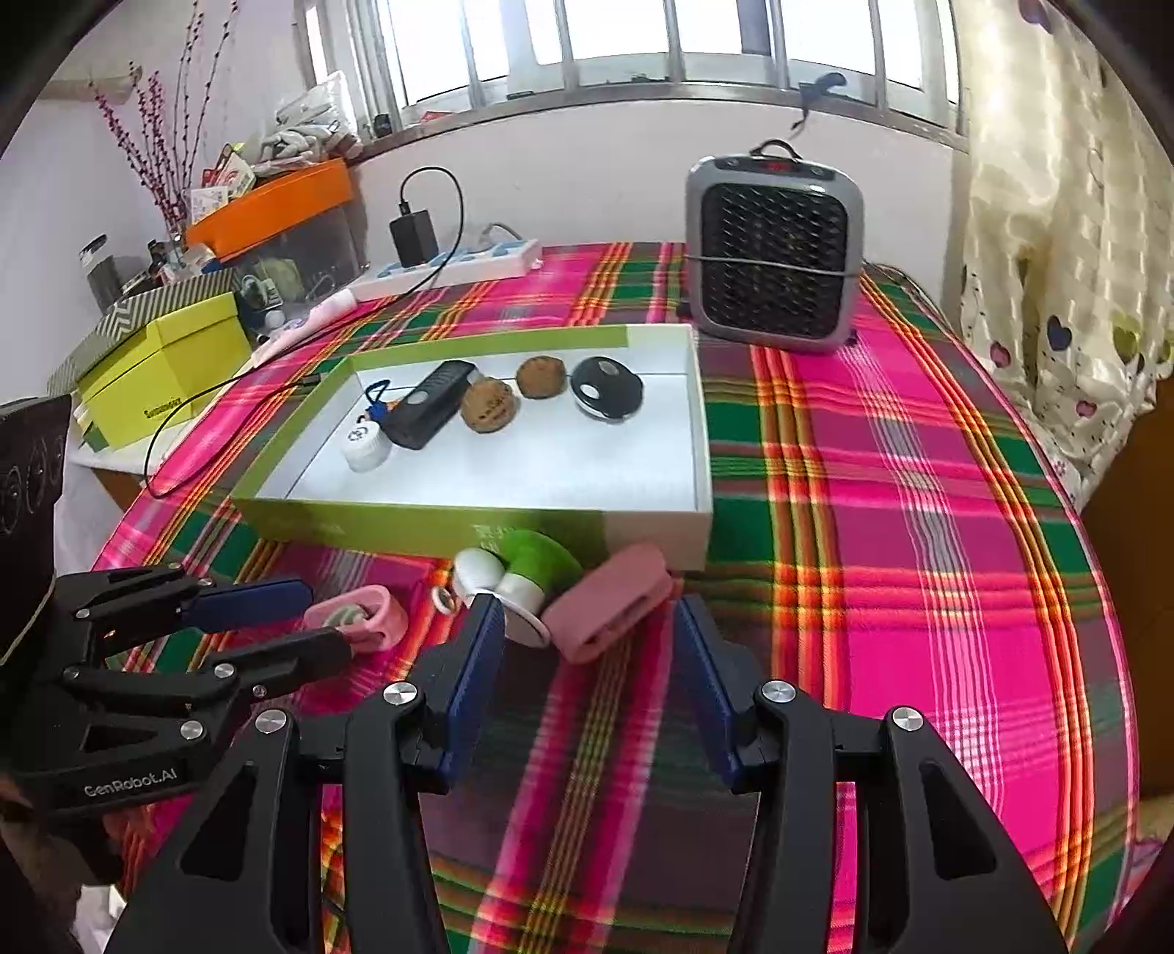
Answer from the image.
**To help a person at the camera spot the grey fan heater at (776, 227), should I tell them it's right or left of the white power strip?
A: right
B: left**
A

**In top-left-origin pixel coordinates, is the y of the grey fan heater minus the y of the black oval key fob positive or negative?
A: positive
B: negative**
B

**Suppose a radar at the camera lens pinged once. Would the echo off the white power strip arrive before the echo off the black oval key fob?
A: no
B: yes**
A

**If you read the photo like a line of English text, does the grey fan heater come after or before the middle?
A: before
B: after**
B

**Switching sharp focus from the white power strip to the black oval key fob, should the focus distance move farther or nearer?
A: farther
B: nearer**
B

